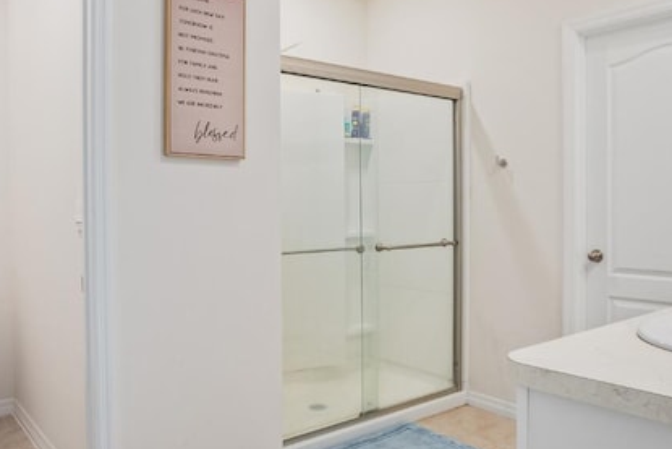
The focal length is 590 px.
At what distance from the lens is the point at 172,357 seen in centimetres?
204

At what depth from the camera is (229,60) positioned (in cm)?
208

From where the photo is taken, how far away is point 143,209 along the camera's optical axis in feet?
6.35

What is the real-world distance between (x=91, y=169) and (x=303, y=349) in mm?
1464

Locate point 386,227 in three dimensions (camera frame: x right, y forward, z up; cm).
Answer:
(27, 321, -1)

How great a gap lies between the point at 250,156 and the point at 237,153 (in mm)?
74

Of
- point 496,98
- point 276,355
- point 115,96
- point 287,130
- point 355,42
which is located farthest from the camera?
point 355,42

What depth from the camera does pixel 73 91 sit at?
2.31m

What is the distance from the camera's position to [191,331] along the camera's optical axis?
6.83 feet

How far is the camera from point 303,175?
9.29ft

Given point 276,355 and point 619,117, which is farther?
point 619,117

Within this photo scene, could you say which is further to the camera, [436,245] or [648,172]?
[436,245]

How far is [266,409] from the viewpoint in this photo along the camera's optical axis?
231cm

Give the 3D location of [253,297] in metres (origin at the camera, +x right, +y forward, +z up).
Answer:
(-0.31, 2.25, -0.27)

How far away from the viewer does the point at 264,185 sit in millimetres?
2246

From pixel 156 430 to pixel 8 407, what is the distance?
1.87 m

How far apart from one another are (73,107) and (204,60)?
656 mm

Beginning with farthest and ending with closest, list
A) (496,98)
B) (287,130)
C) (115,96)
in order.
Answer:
(496,98), (287,130), (115,96)

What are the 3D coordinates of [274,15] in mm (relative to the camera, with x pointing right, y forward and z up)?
(-237, 2234, 805)

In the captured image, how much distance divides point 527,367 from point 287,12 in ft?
10.1

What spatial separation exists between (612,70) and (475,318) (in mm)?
1515

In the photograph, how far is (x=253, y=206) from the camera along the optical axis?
7.28 feet

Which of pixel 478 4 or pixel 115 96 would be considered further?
pixel 478 4
